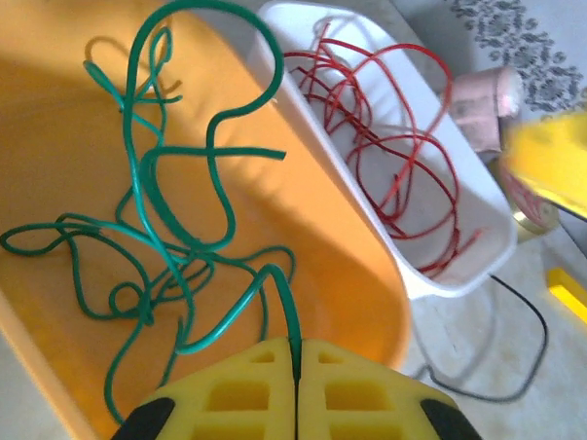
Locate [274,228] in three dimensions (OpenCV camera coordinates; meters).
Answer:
(-0.013, 0.005, 0.255)

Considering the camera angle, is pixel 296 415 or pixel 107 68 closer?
pixel 296 415

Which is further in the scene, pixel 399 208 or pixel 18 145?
pixel 399 208

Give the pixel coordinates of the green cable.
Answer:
(173, 226)

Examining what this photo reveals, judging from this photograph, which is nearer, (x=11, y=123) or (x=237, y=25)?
(x=11, y=123)

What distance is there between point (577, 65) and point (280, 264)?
0.513 m

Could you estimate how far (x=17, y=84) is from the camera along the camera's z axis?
19.9cm

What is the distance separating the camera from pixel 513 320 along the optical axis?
1.174 feet

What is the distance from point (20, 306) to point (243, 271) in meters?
0.113

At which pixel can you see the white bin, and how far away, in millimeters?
(495,215), 313 millimeters

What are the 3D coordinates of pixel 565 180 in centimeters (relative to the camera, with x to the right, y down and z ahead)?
(9.8, -1.4, 13.7)

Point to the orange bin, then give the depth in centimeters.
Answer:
(46, 110), 21.5 centimeters

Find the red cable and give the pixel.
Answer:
[401, 154]

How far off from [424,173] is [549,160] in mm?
219

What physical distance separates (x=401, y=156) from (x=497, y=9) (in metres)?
0.356

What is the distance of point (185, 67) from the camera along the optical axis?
0.243 m

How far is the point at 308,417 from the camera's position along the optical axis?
6.0 centimetres

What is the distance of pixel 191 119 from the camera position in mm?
261

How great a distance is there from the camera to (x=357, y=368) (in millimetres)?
75

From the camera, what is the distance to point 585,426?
340mm

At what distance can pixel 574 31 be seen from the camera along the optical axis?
0.490 meters
